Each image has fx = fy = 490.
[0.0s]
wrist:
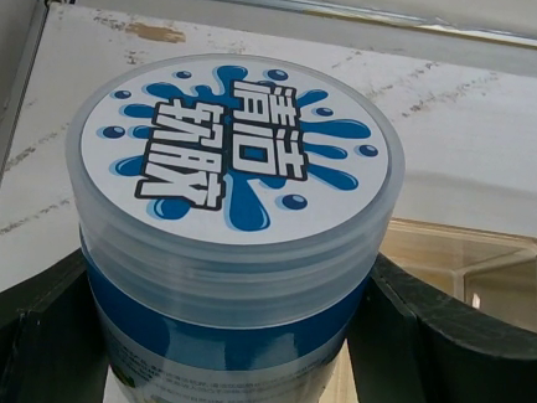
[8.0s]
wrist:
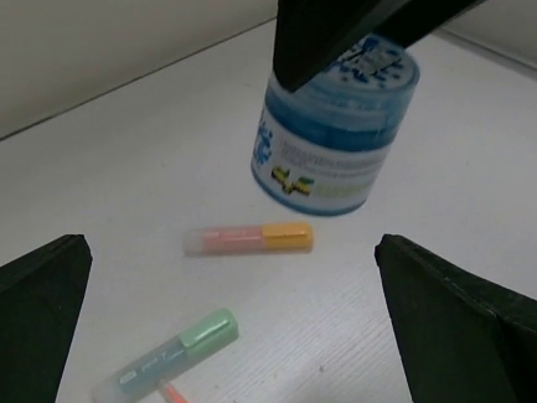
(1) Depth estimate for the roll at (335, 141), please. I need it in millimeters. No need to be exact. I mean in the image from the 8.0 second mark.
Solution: 198 mm
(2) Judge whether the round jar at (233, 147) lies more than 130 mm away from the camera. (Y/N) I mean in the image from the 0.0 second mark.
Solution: N
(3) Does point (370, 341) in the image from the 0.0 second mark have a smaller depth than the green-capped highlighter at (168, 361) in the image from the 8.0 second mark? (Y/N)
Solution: Y
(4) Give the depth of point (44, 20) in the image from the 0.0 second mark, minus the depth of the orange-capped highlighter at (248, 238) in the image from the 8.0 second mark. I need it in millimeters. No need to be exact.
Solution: -191 mm
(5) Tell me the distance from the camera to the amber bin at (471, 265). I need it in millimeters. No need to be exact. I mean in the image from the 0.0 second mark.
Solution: 222 mm
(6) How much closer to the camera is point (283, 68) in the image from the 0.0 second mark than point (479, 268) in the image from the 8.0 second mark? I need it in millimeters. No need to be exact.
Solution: 303 mm
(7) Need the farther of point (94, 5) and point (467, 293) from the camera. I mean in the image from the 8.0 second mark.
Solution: Point (94, 5)
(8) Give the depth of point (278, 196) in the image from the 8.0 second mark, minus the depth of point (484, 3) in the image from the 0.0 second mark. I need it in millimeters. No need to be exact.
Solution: -43 mm
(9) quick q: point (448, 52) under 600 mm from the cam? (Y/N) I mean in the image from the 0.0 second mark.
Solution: Y
